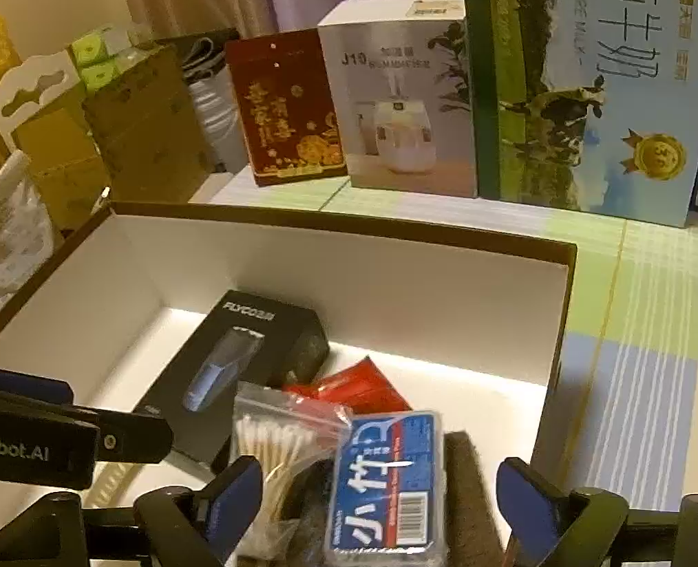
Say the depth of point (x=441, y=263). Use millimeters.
276 mm
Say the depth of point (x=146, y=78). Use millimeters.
1097 mm
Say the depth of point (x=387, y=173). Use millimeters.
503 mm
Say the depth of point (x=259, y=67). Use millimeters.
478 mm
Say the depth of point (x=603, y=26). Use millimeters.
318 mm
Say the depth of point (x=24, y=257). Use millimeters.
965 mm
